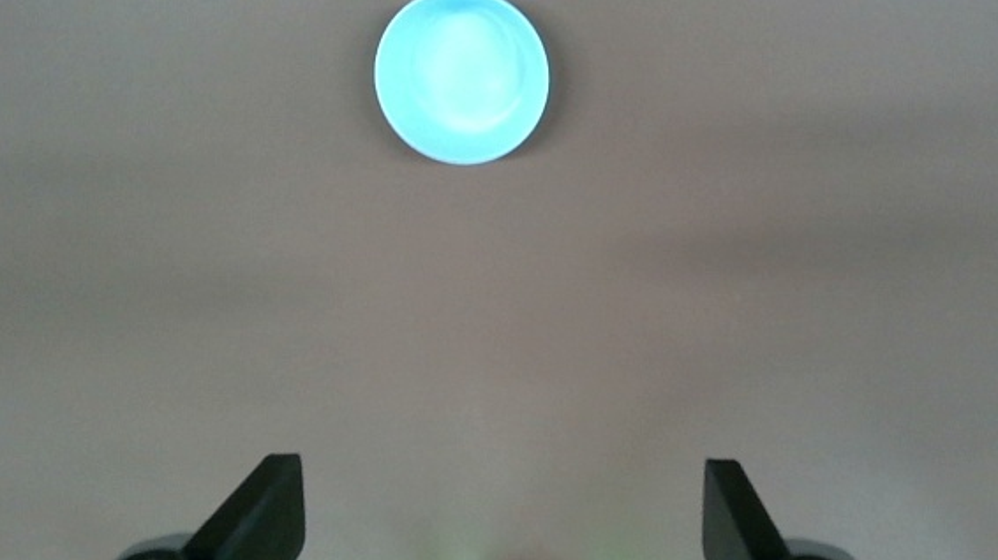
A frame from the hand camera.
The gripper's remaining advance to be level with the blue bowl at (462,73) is 36.7 centimetres.
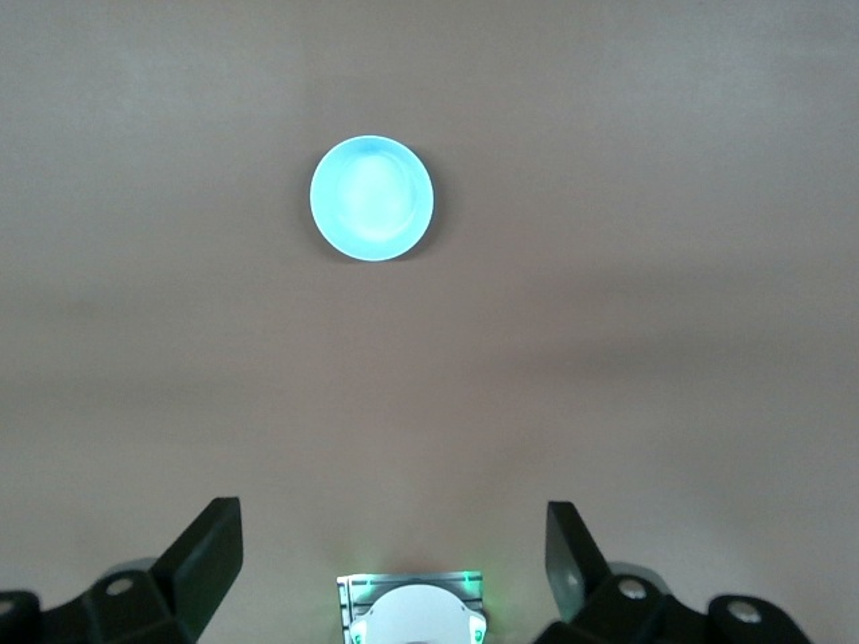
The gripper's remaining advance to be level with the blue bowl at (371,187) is 40.4 centimetres.
